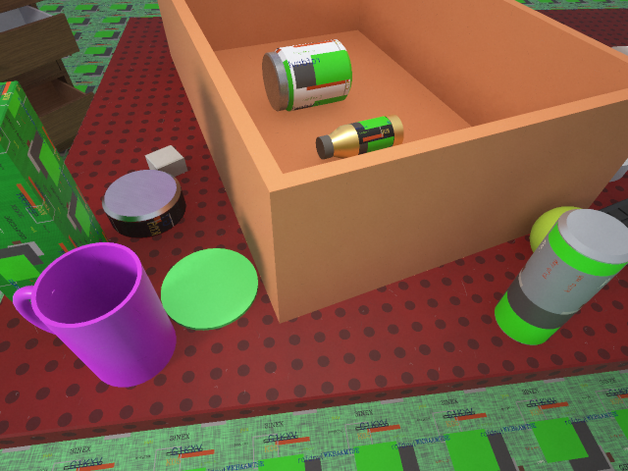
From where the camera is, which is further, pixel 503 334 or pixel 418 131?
pixel 418 131

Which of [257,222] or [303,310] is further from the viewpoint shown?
[303,310]

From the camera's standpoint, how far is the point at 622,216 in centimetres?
46.1

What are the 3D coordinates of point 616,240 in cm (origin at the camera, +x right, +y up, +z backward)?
(21.4, -0.4, -27.7)

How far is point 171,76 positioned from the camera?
0.683m

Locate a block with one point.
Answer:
[167,161]

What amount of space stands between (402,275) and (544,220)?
159mm

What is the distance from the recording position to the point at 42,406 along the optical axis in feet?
1.048

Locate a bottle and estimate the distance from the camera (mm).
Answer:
[361, 137], 509 mm

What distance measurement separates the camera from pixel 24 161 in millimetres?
262

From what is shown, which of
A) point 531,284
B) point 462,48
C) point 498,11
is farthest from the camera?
point 462,48

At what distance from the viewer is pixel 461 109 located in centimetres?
61.1

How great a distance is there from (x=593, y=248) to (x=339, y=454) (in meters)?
0.778

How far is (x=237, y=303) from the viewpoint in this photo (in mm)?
383

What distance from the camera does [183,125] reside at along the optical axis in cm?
58.7

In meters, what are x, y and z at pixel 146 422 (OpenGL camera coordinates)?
(-0.137, -0.153, -0.320)

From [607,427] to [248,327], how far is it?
3.299 feet

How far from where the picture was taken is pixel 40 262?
0.314 metres

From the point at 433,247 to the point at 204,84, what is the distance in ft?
0.926

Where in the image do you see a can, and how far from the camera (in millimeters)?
[562,275], 293 millimeters
